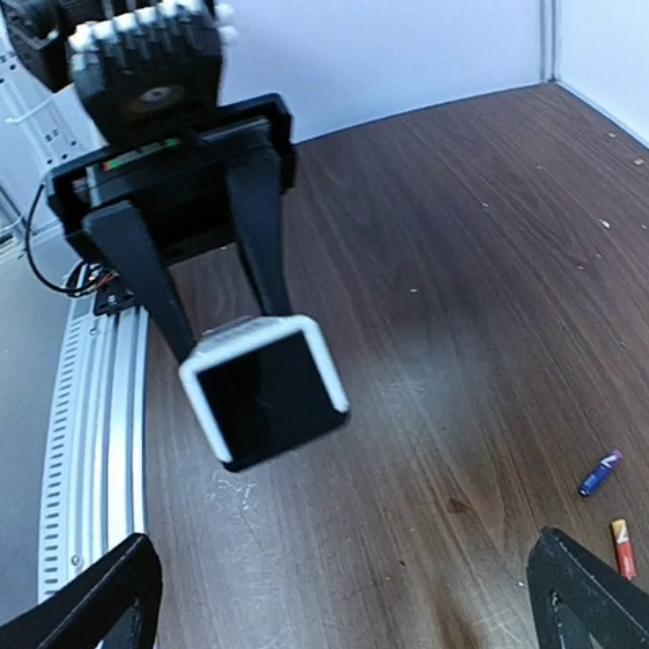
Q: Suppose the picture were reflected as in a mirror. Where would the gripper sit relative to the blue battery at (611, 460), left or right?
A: right
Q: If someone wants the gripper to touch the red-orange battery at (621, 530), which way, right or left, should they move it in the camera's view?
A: right
